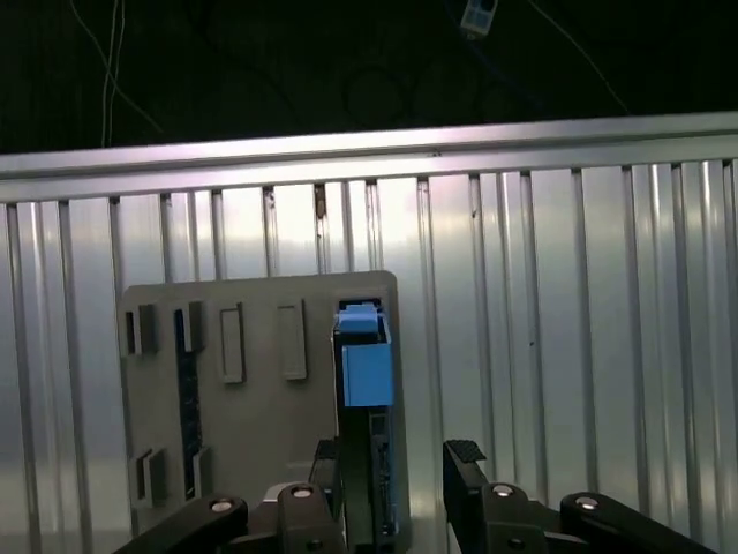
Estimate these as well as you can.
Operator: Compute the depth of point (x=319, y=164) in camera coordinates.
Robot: 35.3 cm
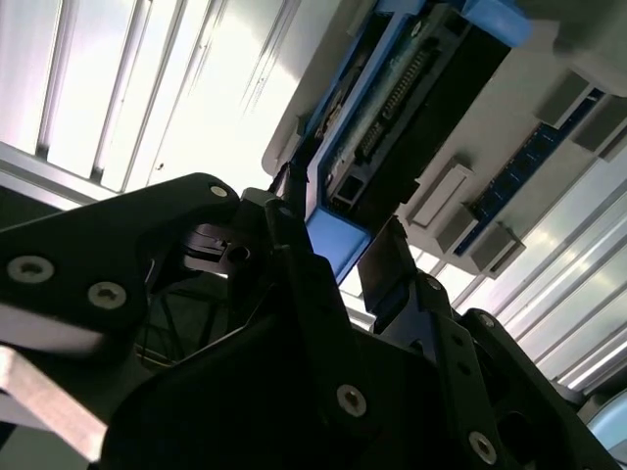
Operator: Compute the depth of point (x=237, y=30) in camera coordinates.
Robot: 24.3 cm
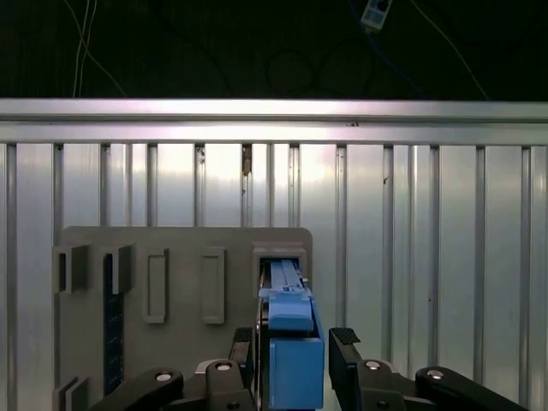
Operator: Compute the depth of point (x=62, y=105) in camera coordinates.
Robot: 28.4 cm
